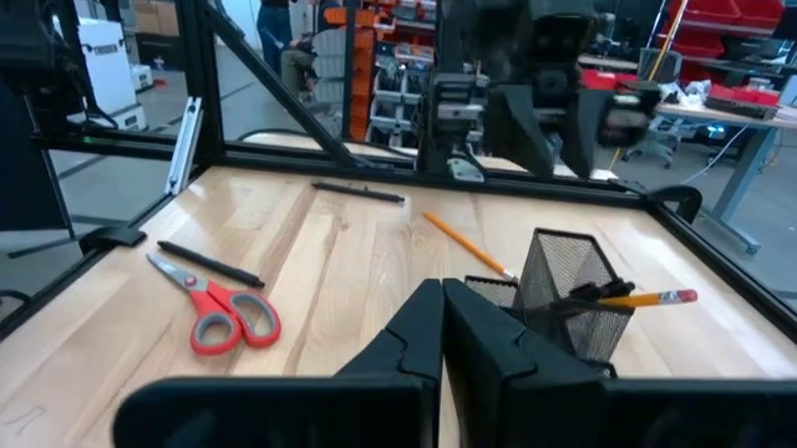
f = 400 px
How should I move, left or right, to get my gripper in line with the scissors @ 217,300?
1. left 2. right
1

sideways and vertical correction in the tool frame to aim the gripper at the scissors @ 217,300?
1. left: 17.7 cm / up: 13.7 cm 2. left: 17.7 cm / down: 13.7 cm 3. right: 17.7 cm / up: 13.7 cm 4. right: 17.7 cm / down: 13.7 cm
2

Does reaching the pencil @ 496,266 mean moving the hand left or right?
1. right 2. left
1

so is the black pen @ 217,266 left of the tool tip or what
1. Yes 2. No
1

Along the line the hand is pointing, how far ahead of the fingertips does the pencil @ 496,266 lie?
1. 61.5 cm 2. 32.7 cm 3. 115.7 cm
2

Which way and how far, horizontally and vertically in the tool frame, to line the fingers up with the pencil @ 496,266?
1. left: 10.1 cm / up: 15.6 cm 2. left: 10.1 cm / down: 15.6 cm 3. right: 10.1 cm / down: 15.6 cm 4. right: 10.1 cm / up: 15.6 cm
3

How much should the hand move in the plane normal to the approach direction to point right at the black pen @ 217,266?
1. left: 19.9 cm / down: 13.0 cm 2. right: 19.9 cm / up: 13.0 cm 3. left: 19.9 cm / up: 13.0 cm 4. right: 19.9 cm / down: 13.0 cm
1

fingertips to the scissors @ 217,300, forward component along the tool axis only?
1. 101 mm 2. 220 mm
2

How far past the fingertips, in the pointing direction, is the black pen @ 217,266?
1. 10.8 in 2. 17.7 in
1

